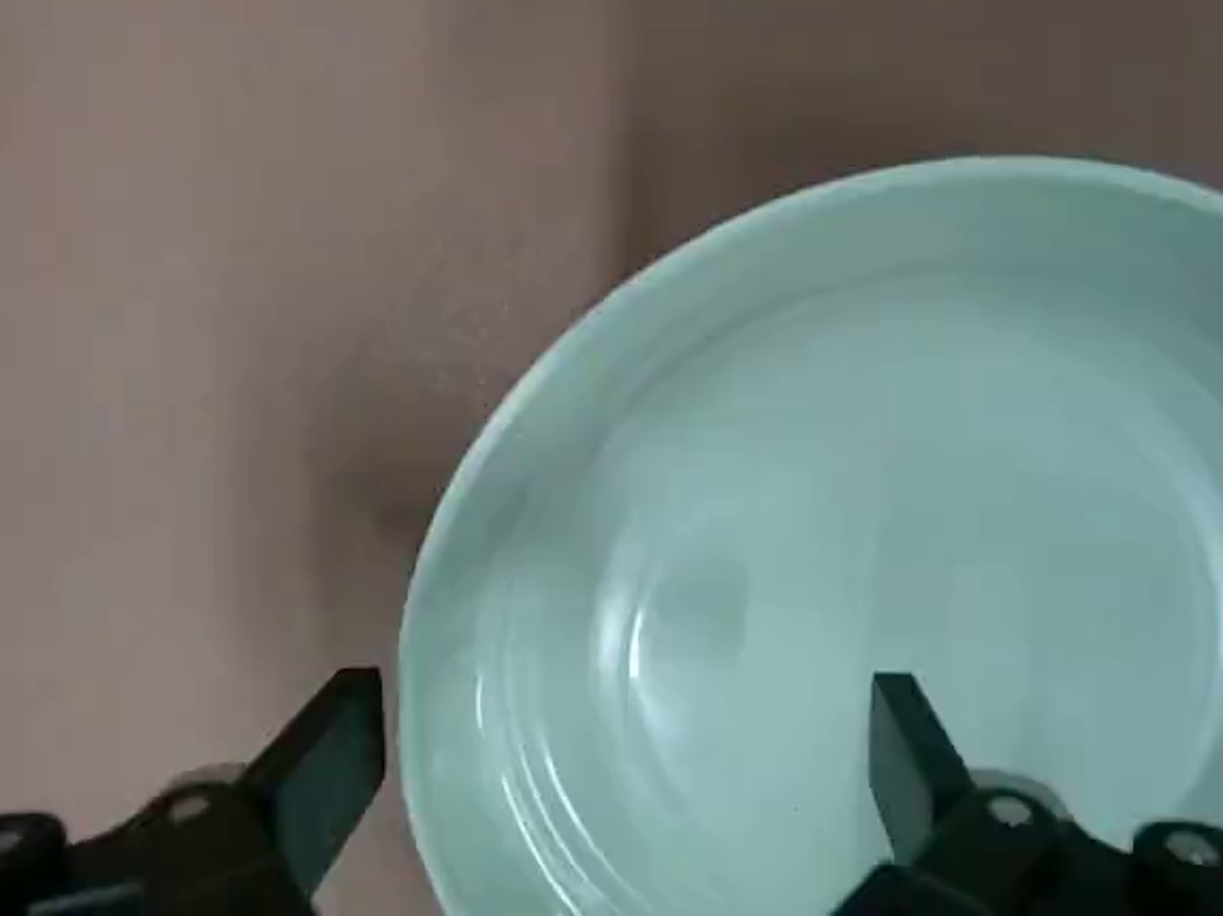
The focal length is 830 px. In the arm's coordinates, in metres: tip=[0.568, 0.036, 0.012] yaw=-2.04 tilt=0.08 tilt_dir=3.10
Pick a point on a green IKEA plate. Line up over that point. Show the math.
Green IKEA plate: at (993, 425)
Where the gripper would land: (634, 649)
Gap right in the image ~ 0.071 m
Gap up in the image ~ 0.046 m
Image right, in the arm's axes = (cos(yaw), sin(yaw)) = (cos(-2.04), sin(-2.04)) = (-0.452, -0.892)
Image up, in the arm's axes = (-sin(yaw), cos(yaw)) = (0.892, -0.452)
Move = gap right * image right + gap up * image up = 0.071 * (-0.452, -0.892) + 0.046 * (0.892, -0.452) = (0.009, -0.084) m
Target = tip + move = (0.568, 0.036) + (0.009, -0.084) = (0.577, -0.048) m
Length of the move = sqrt(0.009**2 + (-0.084)**2) = 0.084 m
Lined up already (within 0.02 m)? 0.084 >= 0.02, so no
